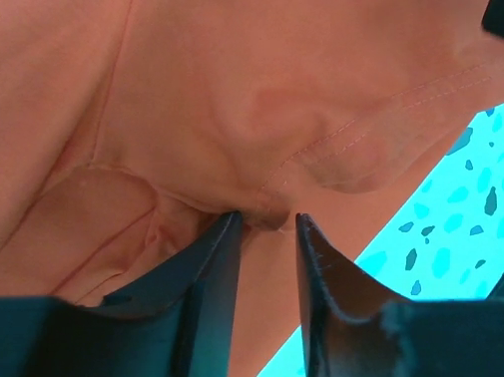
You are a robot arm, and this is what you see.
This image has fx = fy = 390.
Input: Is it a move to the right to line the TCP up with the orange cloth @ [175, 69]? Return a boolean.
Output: False
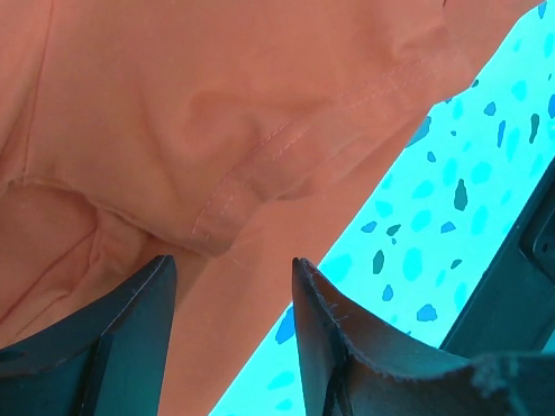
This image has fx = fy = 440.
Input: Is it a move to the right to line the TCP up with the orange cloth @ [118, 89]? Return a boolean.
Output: False
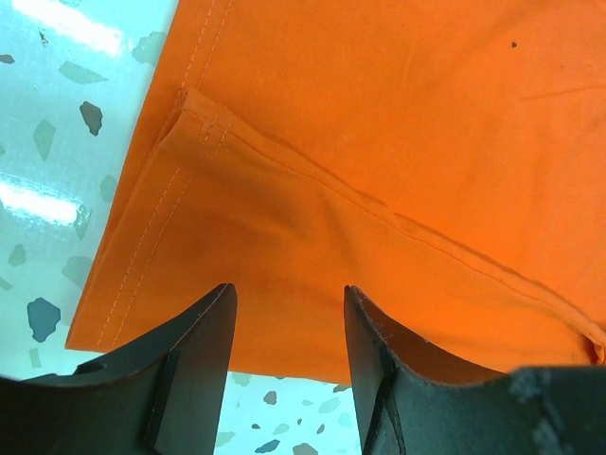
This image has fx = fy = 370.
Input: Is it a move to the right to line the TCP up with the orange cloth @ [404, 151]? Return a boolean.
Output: True
